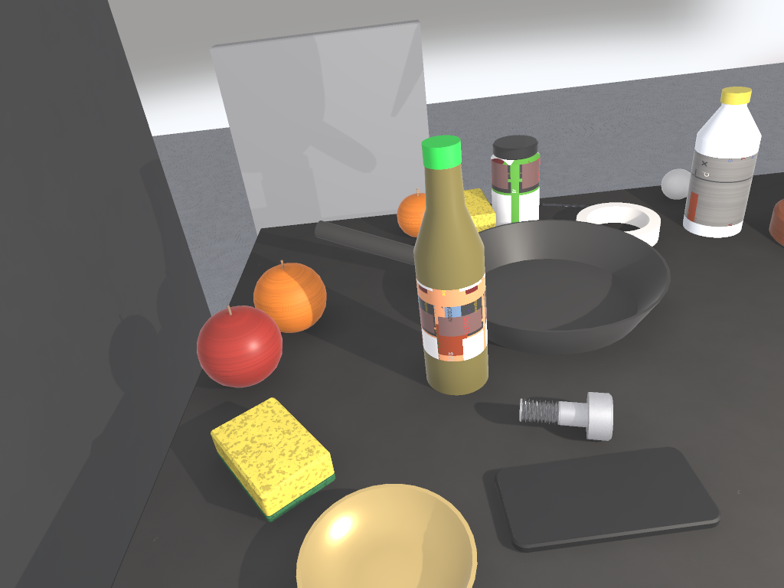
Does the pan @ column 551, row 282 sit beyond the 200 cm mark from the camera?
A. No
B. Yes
A. No
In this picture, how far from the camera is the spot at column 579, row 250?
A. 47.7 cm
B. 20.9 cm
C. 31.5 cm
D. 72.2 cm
D. 72.2 cm
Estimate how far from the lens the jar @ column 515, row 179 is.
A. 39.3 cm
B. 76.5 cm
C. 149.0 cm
B. 76.5 cm
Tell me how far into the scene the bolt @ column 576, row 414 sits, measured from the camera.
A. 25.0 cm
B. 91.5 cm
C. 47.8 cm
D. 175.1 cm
C. 47.8 cm
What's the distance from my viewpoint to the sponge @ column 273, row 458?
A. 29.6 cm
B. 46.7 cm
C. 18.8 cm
B. 46.7 cm
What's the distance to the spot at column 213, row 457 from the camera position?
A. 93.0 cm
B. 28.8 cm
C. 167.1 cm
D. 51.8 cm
D. 51.8 cm
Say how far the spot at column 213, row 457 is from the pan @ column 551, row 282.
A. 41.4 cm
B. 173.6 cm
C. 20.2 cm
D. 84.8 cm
A. 41.4 cm
